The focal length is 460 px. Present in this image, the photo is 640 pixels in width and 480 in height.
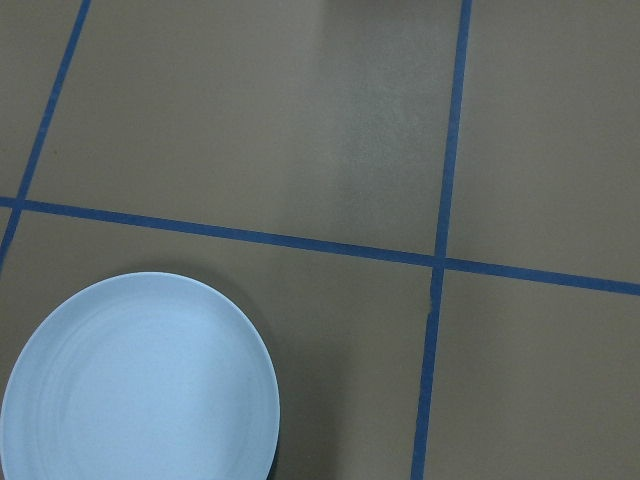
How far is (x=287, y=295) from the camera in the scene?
0.41m

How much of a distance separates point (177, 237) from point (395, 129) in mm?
231

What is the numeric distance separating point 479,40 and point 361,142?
0.528ft

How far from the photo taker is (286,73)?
46.6cm

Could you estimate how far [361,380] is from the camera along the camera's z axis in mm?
392

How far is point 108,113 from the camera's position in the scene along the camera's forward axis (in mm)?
467

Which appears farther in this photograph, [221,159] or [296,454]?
[221,159]

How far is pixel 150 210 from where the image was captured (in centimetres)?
44.0

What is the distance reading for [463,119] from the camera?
1.451 ft

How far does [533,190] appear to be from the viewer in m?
0.42

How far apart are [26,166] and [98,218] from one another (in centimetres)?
9.8

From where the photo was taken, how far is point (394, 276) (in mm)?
410

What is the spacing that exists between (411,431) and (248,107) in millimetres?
333

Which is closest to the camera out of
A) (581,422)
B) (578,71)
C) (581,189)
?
(581,422)

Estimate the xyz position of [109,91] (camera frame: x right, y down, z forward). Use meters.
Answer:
(-0.217, -0.151, 0.474)

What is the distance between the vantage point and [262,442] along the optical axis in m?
0.37

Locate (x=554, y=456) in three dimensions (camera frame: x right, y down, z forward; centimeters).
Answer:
(18.7, 17.5, 36.9)

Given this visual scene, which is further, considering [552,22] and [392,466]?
[552,22]

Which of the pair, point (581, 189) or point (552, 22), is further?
point (552, 22)

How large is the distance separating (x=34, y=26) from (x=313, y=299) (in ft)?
1.39

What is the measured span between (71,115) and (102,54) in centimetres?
7.4

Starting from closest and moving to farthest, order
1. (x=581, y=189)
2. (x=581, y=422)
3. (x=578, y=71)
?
(x=581, y=422)
(x=581, y=189)
(x=578, y=71)

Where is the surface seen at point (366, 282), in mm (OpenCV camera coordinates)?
(40, 39, 411)
